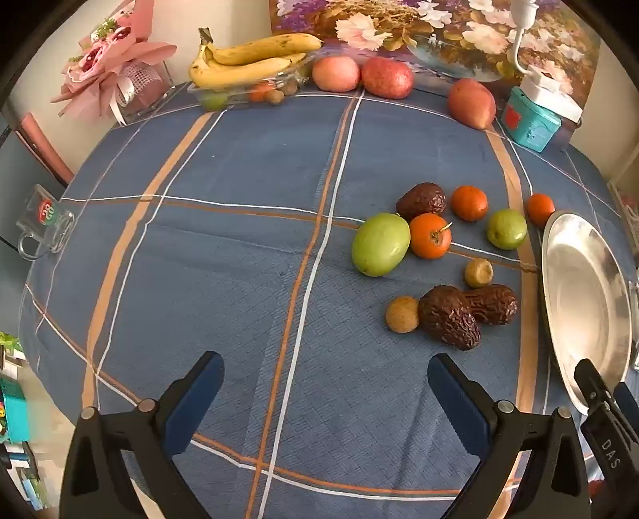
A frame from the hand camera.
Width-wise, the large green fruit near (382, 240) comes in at 3.7 centimeters.
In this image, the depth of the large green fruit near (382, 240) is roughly 16.3 centimeters.
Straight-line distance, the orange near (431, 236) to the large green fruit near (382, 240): 4.1 centimeters.
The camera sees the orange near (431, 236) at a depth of 16.9 centimeters.
